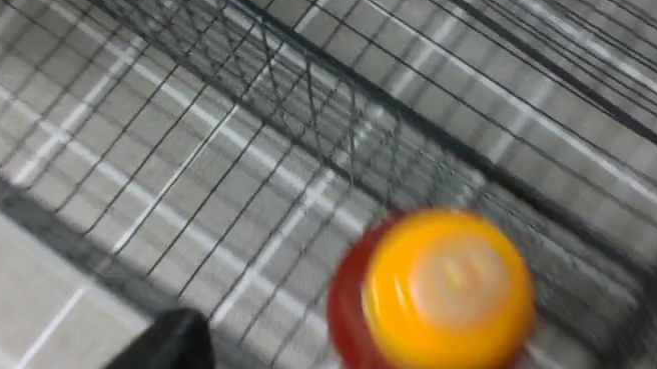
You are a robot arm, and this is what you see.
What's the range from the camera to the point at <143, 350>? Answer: 10.5 centimeters
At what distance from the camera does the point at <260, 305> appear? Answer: 36.3 centimeters
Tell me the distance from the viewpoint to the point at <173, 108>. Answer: 37.9 centimeters
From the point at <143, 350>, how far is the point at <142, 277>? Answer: 26.9 centimeters
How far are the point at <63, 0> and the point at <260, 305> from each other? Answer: 15.4 centimeters
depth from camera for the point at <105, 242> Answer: 37.2 centimeters
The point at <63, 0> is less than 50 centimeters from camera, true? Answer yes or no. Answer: yes
